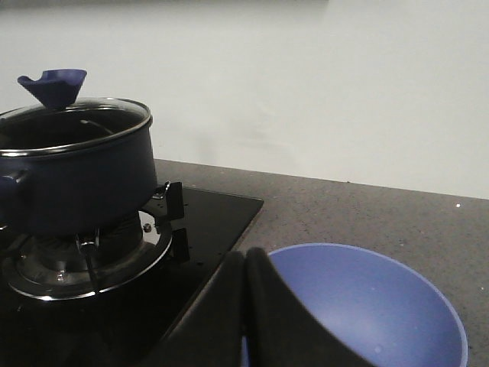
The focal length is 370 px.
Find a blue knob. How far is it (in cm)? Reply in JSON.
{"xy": [53, 86], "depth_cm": 35.7}
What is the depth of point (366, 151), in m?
0.561
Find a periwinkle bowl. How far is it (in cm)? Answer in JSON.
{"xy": [367, 310], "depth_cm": 30.2}
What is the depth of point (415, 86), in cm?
50.3
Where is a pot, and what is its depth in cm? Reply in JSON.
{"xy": [72, 180], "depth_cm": 32.5}
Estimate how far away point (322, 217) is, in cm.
49.3
